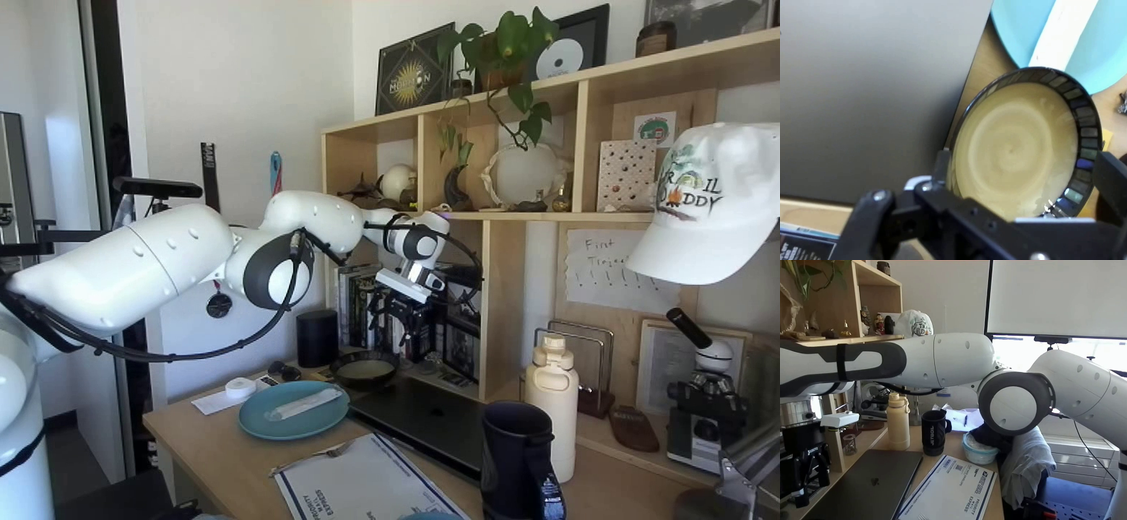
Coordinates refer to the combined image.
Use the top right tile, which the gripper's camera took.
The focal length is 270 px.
[request] is the green plate at 1119,46 further away than 9.1 inches from cam
A. Yes
B. No
[reply] A. Yes
[request] Distance of the spot at 984,224 from the lens?
A. 1.6 inches
B. 3.3 inches
C. 0.8 inches
[reply] B. 3.3 inches
[request] What's the depth of the spot at 806,60 in this frame?
A. 9.2 inches
B. 4.3 inches
[reply] A. 9.2 inches
[request] Is the spot at 1116,94 or is the spot at 895,229 the farther one from the camera?
A. the spot at 1116,94
B. the spot at 895,229
[reply] A. the spot at 1116,94
[request] Please tell me the depth of the spot at 978,76 as seen from the camera.
A. 12.2 inches
B. 4.0 inches
C. 7.0 inches
[reply] A. 12.2 inches
[request] From where this photo was taken, how far away is the spot at 1048,205?
A. 20.2 inches
B. 9.2 inches
C. 29.9 inches
D. 13.6 inches
[reply] D. 13.6 inches
[request] Give an estimate of the distance between the spot at 1048,205 and the green plate at 1119,46.
A. 14.0 inches
B. 9.8 inches
[reply] B. 9.8 inches
[request] what depth is the spot at 838,215 at
A. 16.8 inches
B. 26.2 inches
C. 6.9 inches
D. 10.8 inches
[reply] D. 10.8 inches
